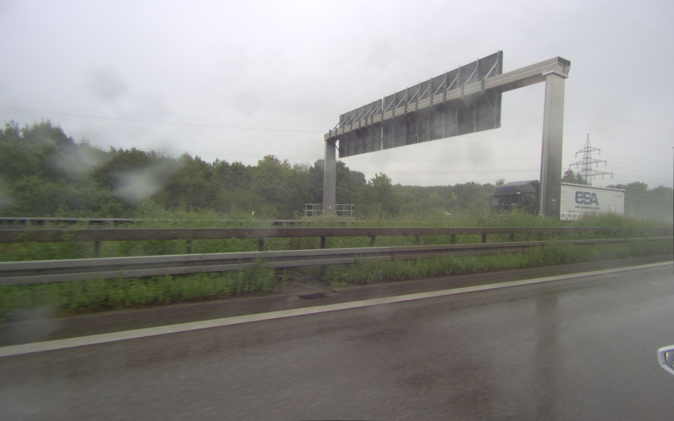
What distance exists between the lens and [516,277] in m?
8.19

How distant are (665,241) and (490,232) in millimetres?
10974

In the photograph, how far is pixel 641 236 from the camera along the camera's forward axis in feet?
46.4

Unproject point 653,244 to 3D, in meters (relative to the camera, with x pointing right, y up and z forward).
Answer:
(13.39, -1.29, 14.76)

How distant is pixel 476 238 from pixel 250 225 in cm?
616

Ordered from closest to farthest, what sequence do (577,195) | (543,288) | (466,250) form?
1. (466,250)
2. (543,288)
3. (577,195)

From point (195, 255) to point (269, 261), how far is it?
4.23ft

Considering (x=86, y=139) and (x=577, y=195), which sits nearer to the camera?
(x=577, y=195)

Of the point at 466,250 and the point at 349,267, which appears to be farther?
the point at 466,250

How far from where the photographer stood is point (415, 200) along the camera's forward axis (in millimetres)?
10341

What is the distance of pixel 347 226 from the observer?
8.95 meters

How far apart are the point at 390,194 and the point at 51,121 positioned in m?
50.1

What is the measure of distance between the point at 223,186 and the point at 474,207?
4104 centimetres

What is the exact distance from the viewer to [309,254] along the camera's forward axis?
688 centimetres

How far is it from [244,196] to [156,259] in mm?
42700

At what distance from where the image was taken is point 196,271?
5794 mm

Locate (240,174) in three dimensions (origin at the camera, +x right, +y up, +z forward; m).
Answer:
(-17.15, 6.36, 59.94)

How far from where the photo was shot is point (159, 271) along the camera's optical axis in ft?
18.1

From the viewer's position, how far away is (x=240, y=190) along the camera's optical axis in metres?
49.4

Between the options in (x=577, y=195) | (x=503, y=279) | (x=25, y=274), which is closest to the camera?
(x=25, y=274)

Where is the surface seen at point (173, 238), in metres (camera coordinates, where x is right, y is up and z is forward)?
(-2.98, -0.44, 6.22)

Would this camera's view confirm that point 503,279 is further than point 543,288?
No

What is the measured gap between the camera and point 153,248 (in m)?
5.95
